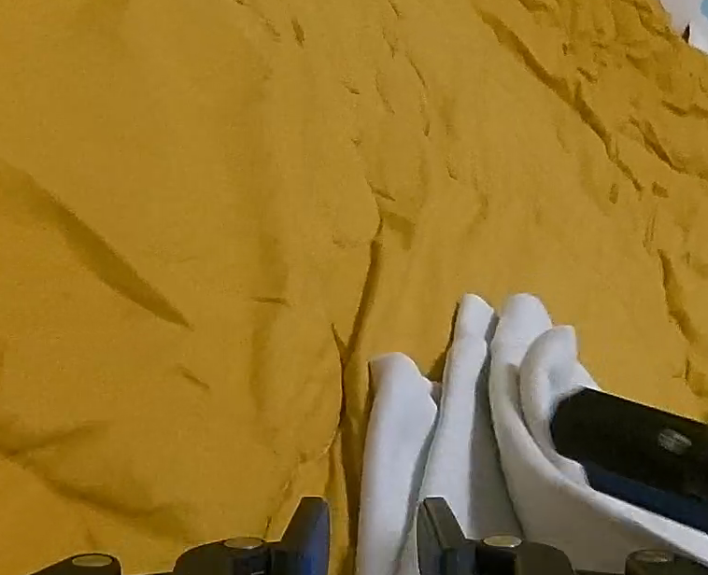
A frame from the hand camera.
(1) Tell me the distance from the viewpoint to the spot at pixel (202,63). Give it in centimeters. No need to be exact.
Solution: About 33 centimeters.
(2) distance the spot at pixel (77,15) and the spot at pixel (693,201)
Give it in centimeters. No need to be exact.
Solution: About 88 centimeters.
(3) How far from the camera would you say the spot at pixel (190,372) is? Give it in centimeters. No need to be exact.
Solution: About 22 centimeters.
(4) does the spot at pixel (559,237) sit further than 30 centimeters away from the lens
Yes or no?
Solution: Yes.
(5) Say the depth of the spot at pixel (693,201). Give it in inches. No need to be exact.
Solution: About 36 inches.
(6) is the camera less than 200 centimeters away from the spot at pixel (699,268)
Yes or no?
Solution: Yes.
